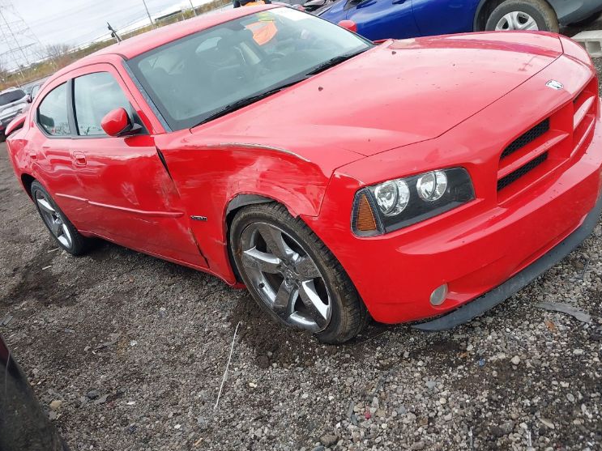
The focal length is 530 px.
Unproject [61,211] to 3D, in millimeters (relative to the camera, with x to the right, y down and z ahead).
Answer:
(-2071, -120, 4610)

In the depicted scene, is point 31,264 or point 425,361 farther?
point 31,264

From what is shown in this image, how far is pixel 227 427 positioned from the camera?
7.71 ft

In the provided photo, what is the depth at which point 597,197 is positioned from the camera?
2.42 meters

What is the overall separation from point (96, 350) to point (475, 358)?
7.46 ft

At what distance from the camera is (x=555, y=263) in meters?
2.29

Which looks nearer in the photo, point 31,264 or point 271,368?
point 271,368

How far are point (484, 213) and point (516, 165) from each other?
25 centimetres

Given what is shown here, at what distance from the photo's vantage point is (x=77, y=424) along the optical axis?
8.85 feet

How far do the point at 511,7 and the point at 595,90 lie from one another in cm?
330

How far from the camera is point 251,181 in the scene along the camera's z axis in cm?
239

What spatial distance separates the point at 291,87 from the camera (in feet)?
9.61

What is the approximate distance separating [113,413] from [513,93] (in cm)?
241

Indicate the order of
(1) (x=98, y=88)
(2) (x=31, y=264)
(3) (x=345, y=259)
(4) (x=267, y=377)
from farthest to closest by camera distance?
(2) (x=31, y=264), (1) (x=98, y=88), (4) (x=267, y=377), (3) (x=345, y=259)

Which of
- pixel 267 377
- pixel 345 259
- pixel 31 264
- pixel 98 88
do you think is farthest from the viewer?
pixel 31 264

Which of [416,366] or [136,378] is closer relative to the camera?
[416,366]

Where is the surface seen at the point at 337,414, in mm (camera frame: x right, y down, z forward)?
(151, 782, 2221)

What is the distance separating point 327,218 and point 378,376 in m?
0.77

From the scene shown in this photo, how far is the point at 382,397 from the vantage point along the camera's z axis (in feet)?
7.30

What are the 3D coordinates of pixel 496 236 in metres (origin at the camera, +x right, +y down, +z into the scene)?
(0.74, 0.04, 2.02)

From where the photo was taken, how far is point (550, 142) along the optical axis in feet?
7.30

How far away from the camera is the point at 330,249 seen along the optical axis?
2.19m

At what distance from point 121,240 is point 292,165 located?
2.23 metres
